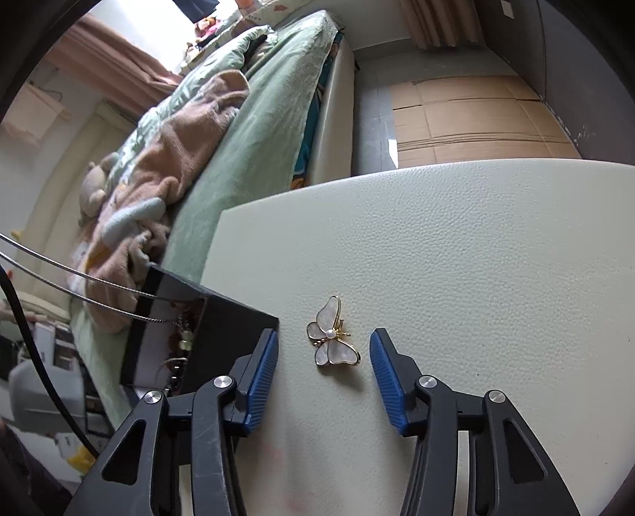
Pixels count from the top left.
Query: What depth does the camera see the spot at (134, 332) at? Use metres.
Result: 0.157
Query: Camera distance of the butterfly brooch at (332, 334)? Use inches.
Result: 5.3
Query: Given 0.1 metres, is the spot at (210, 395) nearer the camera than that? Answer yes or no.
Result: Yes
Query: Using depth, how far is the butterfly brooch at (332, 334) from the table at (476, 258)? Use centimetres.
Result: 9.1
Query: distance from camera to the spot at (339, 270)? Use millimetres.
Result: 151
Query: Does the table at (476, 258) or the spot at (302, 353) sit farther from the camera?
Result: spot at (302, 353)
